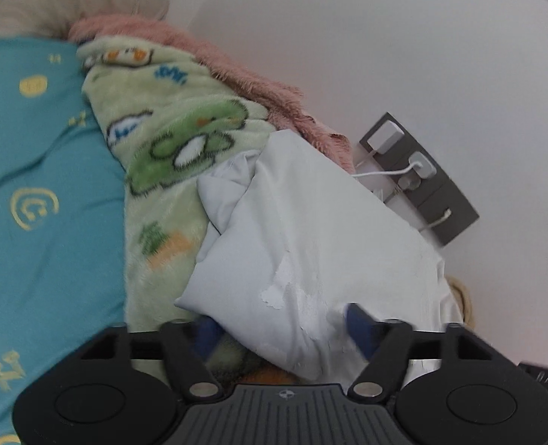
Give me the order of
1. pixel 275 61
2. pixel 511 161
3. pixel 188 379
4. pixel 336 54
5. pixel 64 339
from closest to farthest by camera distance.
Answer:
1. pixel 188 379
2. pixel 64 339
3. pixel 511 161
4. pixel 336 54
5. pixel 275 61

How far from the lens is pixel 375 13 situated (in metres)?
0.45

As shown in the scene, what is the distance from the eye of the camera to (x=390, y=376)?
6.2cm

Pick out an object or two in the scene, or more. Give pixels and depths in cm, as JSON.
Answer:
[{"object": "grey socket plate", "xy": [431, 196], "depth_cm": 43.2}, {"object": "green cartoon fleece blanket", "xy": [164, 160], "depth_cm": 32.7}, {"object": "fuzzy pink blanket", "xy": [247, 73], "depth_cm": 46.9}, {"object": "white garment", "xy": [307, 235], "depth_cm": 17.4}, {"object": "teal patterned sheet", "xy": [48, 205], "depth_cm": 27.5}]

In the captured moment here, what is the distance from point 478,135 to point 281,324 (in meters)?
0.46

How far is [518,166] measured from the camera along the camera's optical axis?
1.060ft

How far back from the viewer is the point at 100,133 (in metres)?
0.40

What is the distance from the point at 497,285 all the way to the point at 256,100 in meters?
0.51

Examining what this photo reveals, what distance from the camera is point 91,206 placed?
0.31 metres

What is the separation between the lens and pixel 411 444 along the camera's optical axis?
1.46 inches

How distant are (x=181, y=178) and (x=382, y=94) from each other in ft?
1.37

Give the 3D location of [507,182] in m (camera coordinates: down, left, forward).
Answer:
(-0.074, -0.380, 0.340)

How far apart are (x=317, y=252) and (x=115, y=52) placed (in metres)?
0.56

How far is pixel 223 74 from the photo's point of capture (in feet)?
1.51

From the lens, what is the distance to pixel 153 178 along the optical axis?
312 millimetres

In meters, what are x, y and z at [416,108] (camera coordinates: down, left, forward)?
(-0.213, -0.256, 0.437)

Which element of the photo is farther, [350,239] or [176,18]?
[176,18]

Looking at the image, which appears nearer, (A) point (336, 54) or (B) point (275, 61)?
(A) point (336, 54)
